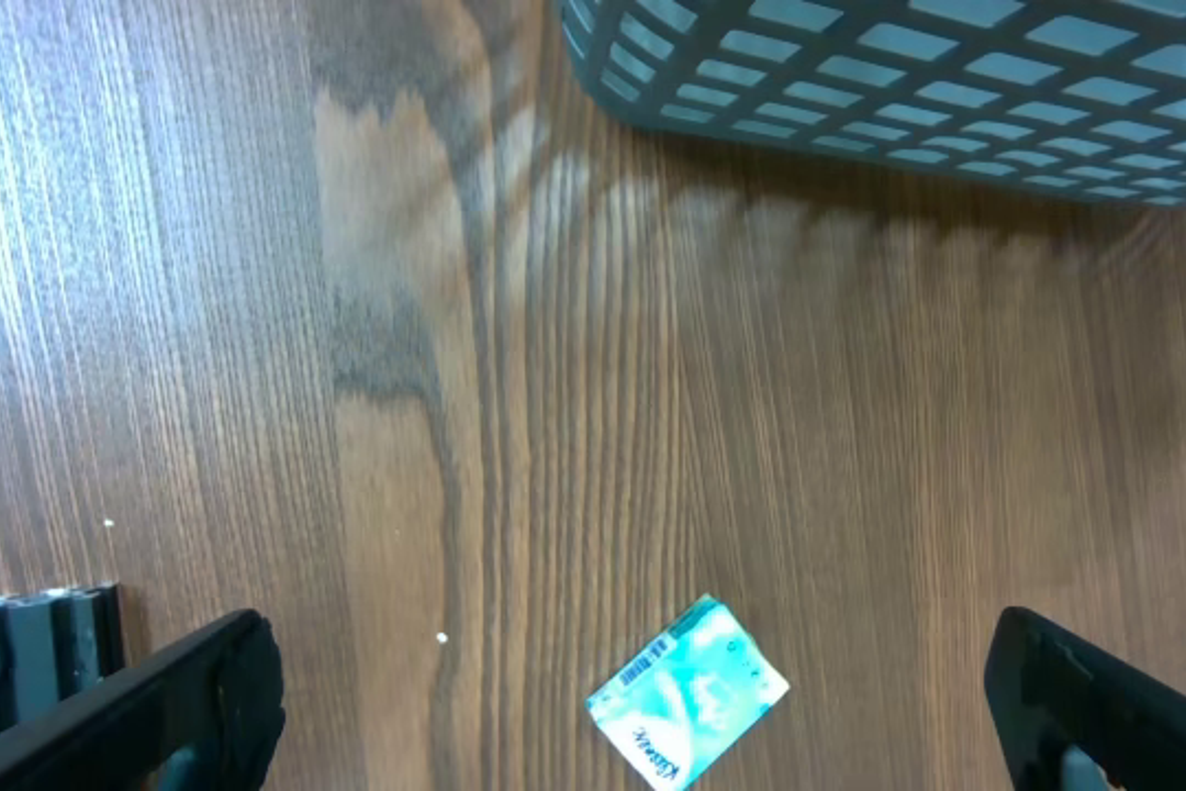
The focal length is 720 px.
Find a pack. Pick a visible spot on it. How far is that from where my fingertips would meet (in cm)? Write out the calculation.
Where the fingertips would meet: pixel (627, 649), depth ≈ 9.5 cm
Pack: pixel (686, 693), depth ≈ 30.7 cm
Forward = object depth − fingertip depth = 30.7 − 9.5 = 21.2 cm
Right of the fingertips ≈ 2.3 cm
Down from the fingertips ≈ 9.4 cm
Straight-line distance = √(forward² + right² + down²) = √(21.2² + 2.3² + 9.4²) = 23.3 cm
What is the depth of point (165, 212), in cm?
27.9
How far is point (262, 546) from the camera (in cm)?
28.7
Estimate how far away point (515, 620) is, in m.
0.31
